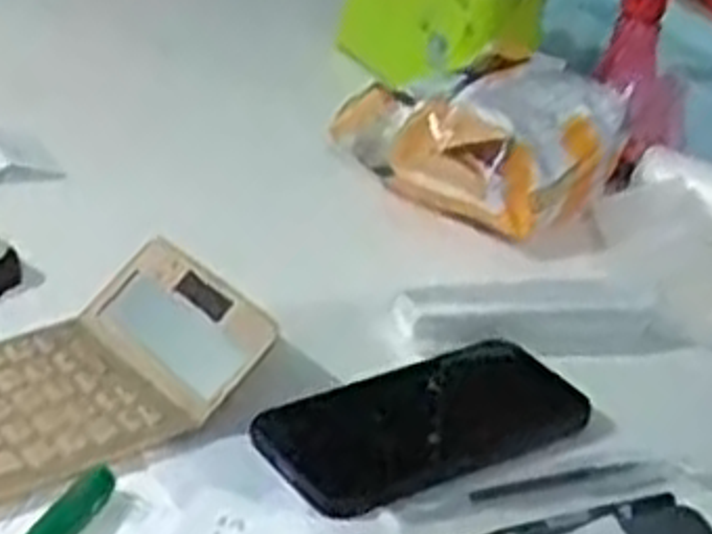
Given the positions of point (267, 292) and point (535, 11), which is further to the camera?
point (267, 292)

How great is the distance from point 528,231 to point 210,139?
48.5 centimetres

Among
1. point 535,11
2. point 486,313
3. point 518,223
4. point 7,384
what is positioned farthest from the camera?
point 535,11

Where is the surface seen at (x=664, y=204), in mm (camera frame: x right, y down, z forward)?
(197, -40, 847)

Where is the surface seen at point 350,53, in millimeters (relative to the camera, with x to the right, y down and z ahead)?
(-4, -170, 1073)

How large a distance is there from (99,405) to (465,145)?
282 mm

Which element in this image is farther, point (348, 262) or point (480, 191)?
point (348, 262)

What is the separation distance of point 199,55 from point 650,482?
0.684m

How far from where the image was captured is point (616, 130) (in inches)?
33.30

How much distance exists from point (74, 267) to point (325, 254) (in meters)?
0.271

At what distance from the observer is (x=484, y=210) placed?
803mm

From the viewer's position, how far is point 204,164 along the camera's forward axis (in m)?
1.221

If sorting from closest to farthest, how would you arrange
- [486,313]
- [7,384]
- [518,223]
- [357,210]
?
[7,384] < [486,313] < [518,223] < [357,210]

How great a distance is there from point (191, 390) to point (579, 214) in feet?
0.968

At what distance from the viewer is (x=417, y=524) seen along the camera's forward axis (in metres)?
0.569

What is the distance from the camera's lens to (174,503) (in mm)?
565

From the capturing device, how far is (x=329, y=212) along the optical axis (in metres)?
1.169

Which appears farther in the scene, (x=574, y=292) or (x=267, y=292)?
(x=267, y=292)

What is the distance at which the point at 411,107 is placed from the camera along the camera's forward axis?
0.821 metres

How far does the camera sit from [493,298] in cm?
70.4

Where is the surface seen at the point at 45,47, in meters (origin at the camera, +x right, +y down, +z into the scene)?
(-0.285, -0.202, 1.243)

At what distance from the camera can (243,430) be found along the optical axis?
60.7cm

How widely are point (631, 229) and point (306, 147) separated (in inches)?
14.75
